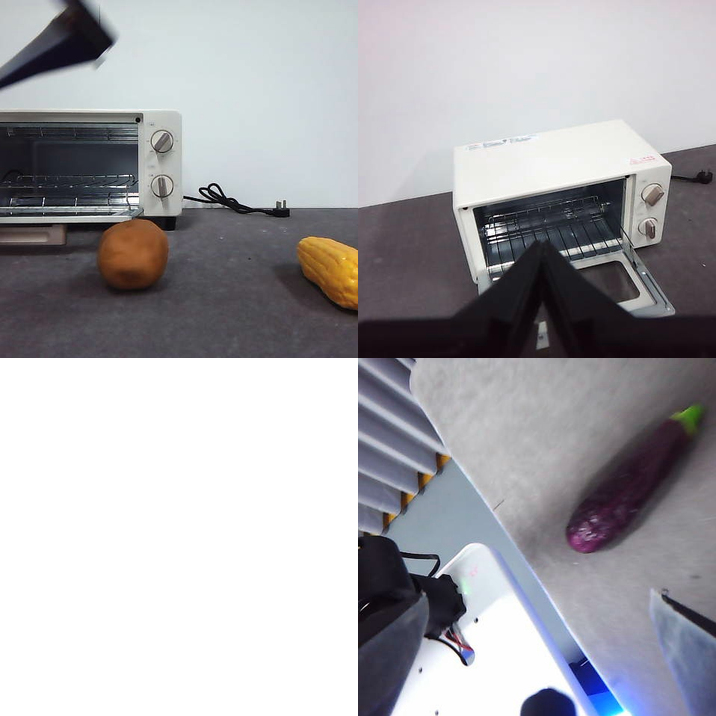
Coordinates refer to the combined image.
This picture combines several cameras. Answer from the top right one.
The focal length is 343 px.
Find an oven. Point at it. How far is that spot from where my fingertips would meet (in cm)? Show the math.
Where the fingertips would meet: at (544, 265), depth ≈ 12.3 cm
Oven: at (558, 159), depth ≈ 61.0 cm
Forward = object depth - fingertip depth = 61.0 - 12.3 = 48.7 cm
Right of the fingertips ≈ 2.9 cm
Down from the fingertips ≈ -7.1 cm
Straight-line distance = √(forward² + right² + down²) = √(48.7² + 2.9² + (-7.1)²) = 49.3 cm
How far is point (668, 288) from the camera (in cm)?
61.2
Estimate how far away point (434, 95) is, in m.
0.796
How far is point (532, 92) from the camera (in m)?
0.839
